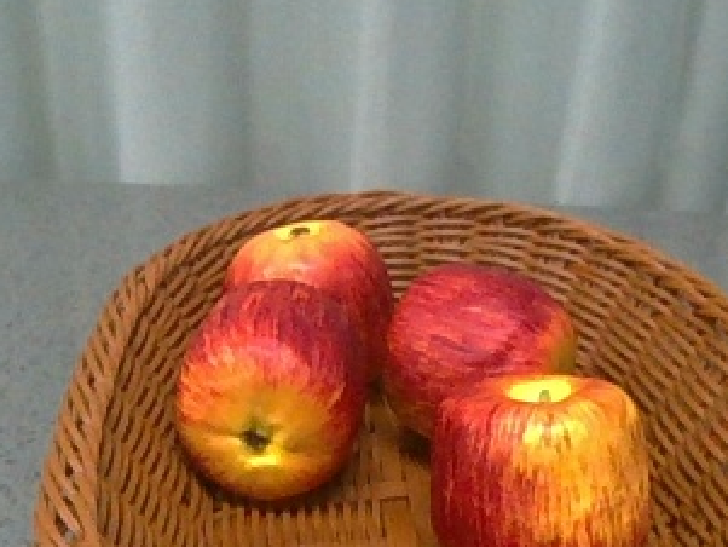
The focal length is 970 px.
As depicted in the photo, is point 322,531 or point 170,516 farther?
point 322,531

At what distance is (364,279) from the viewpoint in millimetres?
374

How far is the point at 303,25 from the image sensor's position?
66.5 centimetres

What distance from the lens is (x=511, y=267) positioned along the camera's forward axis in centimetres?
44.5

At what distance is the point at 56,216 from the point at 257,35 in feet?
0.61

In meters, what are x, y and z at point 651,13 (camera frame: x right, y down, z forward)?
(0.182, -0.164, 0.638)

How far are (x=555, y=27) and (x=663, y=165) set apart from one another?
5.05 inches

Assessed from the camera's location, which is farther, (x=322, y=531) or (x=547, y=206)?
(x=547, y=206)

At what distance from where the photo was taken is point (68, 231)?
1.923ft

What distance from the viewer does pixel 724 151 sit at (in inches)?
26.85

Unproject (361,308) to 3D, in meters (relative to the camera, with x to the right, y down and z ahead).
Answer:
(-0.001, 0.014, 0.365)

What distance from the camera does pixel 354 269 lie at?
14.66 inches

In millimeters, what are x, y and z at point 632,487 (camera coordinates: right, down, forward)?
(75, 60, 268)

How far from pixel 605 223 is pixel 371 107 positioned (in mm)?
172

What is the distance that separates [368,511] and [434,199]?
17.5cm

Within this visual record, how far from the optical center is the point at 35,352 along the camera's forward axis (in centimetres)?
44.7

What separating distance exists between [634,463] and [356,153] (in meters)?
0.42

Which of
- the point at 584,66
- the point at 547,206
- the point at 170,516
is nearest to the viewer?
the point at 170,516

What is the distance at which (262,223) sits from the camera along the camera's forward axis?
424mm

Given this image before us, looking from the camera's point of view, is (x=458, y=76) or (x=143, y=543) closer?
(x=143, y=543)

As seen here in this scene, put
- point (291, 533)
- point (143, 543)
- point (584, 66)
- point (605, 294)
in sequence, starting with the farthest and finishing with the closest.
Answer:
point (584, 66), point (605, 294), point (291, 533), point (143, 543)

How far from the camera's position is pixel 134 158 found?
2.211 feet

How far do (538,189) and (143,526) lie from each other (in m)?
0.48
